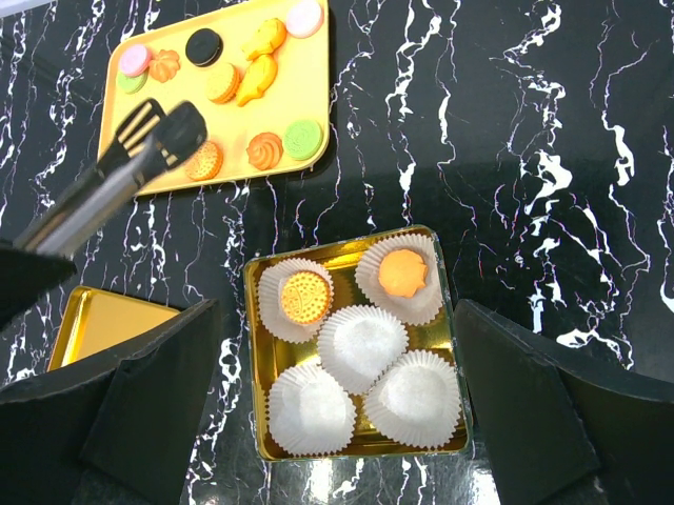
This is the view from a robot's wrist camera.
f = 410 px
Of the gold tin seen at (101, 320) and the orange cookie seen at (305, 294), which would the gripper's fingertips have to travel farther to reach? gold tin
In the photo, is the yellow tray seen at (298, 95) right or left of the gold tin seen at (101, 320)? right
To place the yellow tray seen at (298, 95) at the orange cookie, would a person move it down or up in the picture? down
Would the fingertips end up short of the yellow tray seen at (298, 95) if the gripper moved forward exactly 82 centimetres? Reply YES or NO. NO
